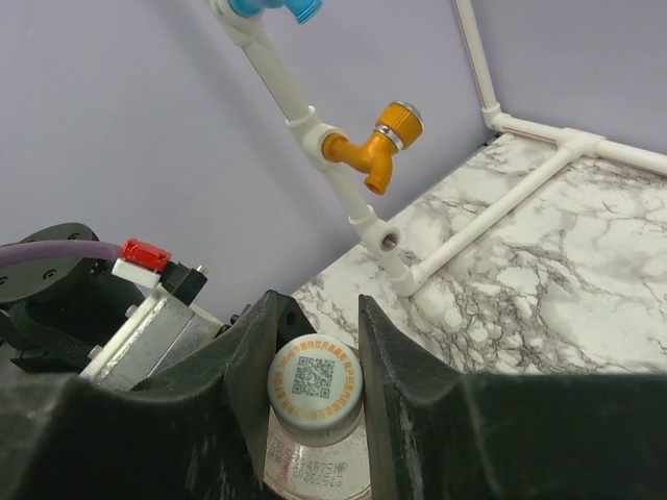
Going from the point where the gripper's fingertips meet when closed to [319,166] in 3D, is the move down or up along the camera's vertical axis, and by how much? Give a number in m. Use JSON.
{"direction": "up", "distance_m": 0.114}

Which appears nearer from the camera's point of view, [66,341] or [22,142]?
[66,341]

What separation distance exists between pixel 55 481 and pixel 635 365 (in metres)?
0.53

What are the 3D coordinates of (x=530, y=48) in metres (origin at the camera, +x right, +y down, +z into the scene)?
(0.302, -0.318, 0.628)

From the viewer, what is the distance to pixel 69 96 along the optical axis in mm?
496

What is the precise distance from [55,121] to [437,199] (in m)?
0.58

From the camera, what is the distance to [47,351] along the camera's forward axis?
0.20 m

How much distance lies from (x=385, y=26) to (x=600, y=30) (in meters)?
0.29

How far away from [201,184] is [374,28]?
1.169 ft

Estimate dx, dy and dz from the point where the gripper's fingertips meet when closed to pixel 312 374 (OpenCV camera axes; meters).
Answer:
(-0.001, 0.016, -0.030)

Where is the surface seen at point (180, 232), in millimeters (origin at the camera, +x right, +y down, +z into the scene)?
(-244, -32, 638)

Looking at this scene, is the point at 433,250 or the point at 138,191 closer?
the point at 138,191

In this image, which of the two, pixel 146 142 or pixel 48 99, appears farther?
pixel 146 142

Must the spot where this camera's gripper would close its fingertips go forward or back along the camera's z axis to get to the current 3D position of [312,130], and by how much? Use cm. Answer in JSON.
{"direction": "forward", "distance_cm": 26.4}

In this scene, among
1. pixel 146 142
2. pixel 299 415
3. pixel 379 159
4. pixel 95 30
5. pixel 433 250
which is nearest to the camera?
pixel 299 415

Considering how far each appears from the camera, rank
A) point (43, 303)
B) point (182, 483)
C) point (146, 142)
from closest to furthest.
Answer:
point (182, 483) → point (43, 303) → point (146, 142)

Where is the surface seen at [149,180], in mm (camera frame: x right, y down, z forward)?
(-268, -104, 582)

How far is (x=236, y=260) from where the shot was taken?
70.4cm

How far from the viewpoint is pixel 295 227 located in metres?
0.72

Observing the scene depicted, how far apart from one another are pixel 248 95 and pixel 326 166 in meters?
0.23

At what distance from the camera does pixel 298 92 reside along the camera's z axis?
40.3cm

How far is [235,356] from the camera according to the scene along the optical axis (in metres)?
0.09

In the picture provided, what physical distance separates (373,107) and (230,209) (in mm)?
291

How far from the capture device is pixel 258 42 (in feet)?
1.18

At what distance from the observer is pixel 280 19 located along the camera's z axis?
1.831 ft

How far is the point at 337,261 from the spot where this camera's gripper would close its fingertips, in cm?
59.9

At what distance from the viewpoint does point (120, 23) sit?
48.6 cm
